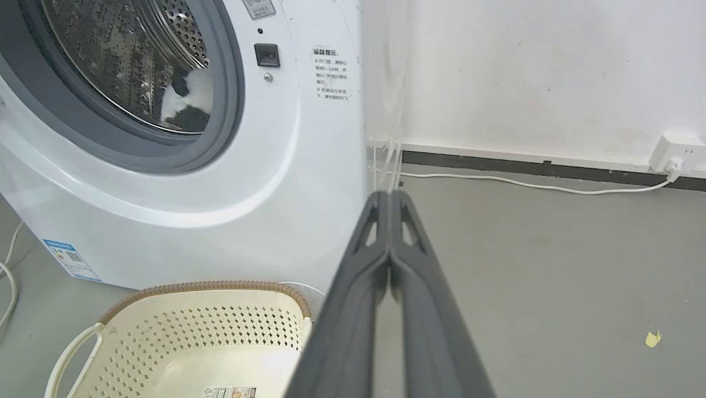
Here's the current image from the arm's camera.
Q: Work out how far the socket near (679, 145) is from the camera's viewpoint.
[a] 14 inches [b] 3 inches [c] 29 inches [d] 7 inches
A: c
Q: Work out how far the spot at pixel (405, 31) is from the camera's viewpoint.
[a] 8 inches [b] 14 inches [c] 4 inches [d] 26 inches
A: d
Q: Work out how far the spot at pixel (640, 91) is from the camera's viewpoint.
[a] 42 inches [b] 13 inches [c] 19 inches [d] 28 inches
A: d
Q: Work out how far the spot at pixel (530, 396) is from the camera's viewpoint.
[a] 21 inches [b] 35 inches [c] 12 inches
A: a
Q: Work out how far the spot at pixel (218, 281) is from the camera's viewpoint.
[a] 21 inches [b] 99 inches [c] 46 inches
A: a
